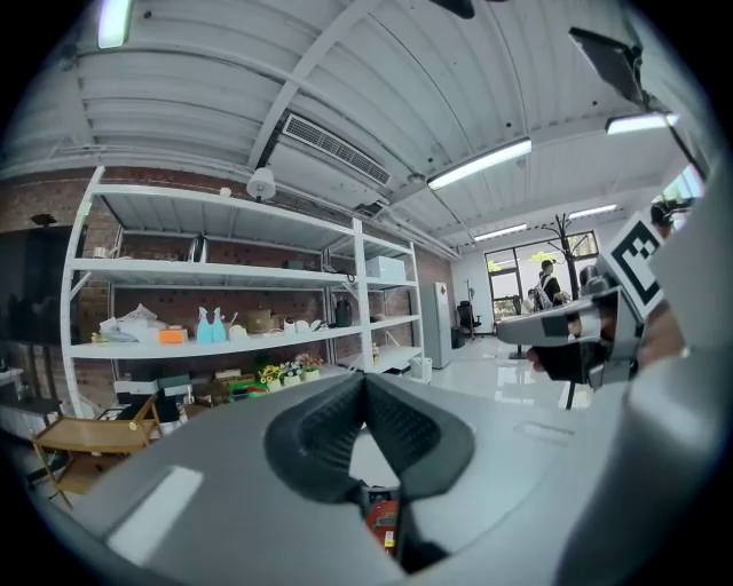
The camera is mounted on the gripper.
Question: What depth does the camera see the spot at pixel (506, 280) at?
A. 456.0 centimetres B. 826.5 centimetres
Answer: A

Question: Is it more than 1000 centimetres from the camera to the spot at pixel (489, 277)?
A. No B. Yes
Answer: A

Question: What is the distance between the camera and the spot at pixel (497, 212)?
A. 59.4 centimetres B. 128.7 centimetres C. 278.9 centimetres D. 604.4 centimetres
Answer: C

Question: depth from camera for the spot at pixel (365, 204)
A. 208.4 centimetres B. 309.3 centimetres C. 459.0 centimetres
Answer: A

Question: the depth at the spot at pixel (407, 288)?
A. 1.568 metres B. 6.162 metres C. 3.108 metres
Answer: C

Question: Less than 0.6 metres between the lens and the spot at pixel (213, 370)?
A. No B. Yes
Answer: A

